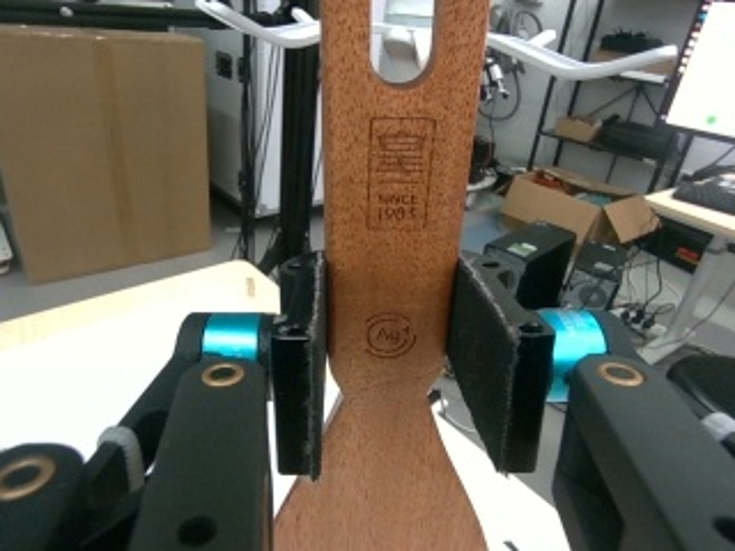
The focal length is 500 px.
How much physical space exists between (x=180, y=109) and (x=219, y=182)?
624mm

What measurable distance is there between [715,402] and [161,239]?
1.903m

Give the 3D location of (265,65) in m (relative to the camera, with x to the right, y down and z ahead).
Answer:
(-0.321, -0.658, 1.541)

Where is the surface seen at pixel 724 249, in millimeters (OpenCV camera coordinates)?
(1142, -85, 1662)

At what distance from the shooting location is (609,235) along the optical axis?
2.414 m

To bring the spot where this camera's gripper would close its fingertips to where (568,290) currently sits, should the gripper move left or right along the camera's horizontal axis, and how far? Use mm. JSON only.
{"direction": "right", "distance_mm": 670}

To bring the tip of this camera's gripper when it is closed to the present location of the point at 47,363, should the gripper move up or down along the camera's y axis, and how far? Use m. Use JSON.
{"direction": "down", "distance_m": 0.102}

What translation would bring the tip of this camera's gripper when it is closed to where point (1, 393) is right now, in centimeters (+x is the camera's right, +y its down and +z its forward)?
(-41.5, 12.7, 42.2)

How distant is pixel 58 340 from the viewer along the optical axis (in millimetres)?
623

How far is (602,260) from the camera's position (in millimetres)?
1755

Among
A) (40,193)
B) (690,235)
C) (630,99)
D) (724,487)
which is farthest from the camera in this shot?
(630,99)

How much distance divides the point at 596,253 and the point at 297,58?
1.205 metres

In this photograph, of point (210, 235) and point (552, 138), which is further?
point (552, 138)

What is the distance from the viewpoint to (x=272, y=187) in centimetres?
206.2

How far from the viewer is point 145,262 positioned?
205.7 cm

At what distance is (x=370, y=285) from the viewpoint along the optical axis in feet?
0.293

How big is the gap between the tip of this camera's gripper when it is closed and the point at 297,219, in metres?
1.483

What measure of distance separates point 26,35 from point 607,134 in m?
2.692

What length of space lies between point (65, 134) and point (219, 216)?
3.068ft

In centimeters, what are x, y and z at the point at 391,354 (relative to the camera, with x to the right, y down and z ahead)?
(0.4, 1.5, 9.2)

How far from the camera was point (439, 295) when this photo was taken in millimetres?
91

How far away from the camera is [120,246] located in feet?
6.403

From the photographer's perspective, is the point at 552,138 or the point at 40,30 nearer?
the point at 40,30

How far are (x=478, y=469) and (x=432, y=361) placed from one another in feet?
1.613

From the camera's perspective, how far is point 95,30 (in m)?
1.638

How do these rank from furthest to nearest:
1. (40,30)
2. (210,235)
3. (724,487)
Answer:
1. (210,235)
2. (40,30)
3. (724,487)

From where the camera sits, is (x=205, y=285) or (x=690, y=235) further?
(x=690, y=235)
